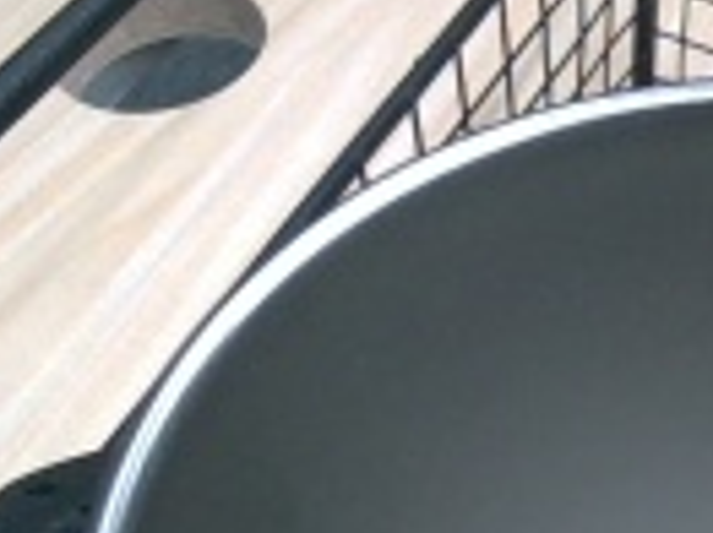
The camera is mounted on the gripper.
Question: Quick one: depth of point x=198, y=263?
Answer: It's roughly 25.4 centimeters from the lens.

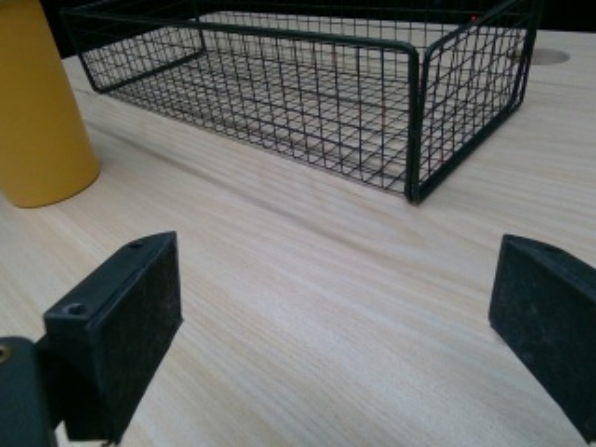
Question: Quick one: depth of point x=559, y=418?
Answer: It's roughly 12.2 centimeters from the lens.

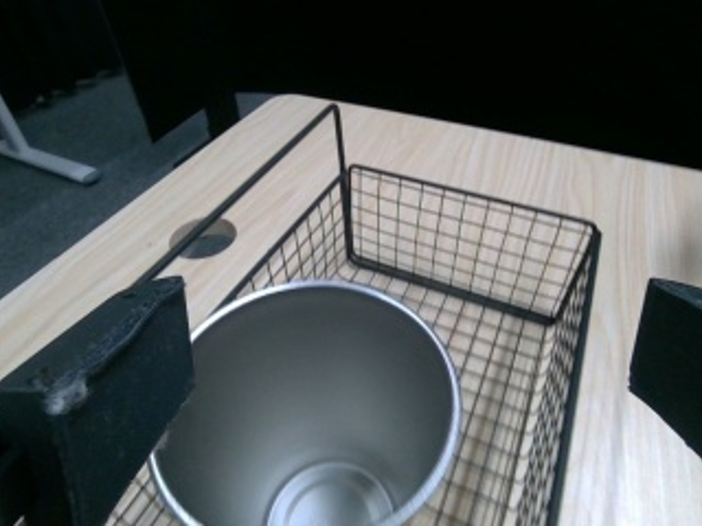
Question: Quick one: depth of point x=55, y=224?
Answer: It's roughly 150.1 centimeters from the lens.

